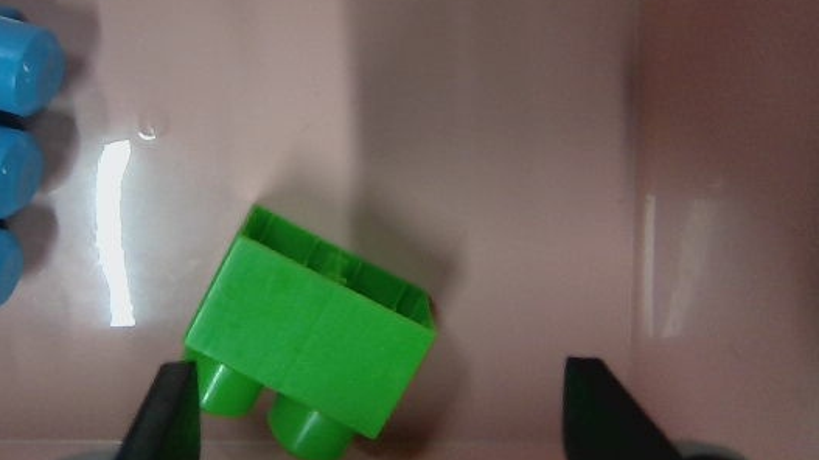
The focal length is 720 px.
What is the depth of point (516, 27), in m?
0.23
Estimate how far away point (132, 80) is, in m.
0.23
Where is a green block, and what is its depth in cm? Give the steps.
Location: (299, 319)
Edge pixels: (206, 294), (402, 395)
Apparent size = √((402 − 206)² + (395 − 294)²) = 220 px
Real size ≈ 6.3 cm
Distance = focal length × real size ÷ apparent size = 720 × 6.3 ÷ 220 = 20.6 cm
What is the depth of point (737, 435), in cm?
17.7
